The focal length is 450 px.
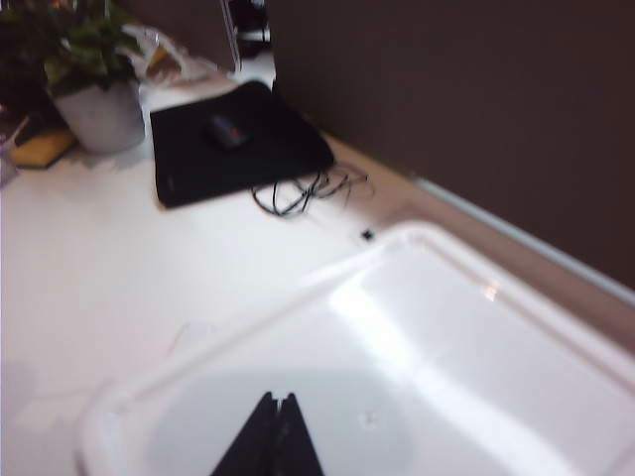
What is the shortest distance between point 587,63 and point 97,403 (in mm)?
552

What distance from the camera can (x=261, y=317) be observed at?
0.493 metres

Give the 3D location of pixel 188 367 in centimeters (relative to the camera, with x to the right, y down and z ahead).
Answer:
(-13.5, 13.1, 45.2)

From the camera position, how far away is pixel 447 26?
19.53 inches

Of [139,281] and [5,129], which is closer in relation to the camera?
[139,281]

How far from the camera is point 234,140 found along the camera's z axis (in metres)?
0.777

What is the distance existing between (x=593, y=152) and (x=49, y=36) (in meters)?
0.766

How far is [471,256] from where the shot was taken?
54.5 cm

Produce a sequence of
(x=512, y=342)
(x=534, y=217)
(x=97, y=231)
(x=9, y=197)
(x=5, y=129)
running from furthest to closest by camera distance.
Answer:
(x=5, y=129) > (x=9, y=197) > (x=97, y=231) > (x=534, y=217) > (x=512, y=342)

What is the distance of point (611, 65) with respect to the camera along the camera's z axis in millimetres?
377

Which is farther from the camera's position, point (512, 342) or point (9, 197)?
point (9, 197)

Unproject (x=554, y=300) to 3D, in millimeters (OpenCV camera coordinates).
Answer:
(248, 69, 488)

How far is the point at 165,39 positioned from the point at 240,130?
1.616ft

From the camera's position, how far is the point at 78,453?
40.8cm

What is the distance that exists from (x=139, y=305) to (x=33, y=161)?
0.488 metres

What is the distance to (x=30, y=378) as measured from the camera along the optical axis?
47.8 cm

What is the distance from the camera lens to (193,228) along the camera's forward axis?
2.145 feet
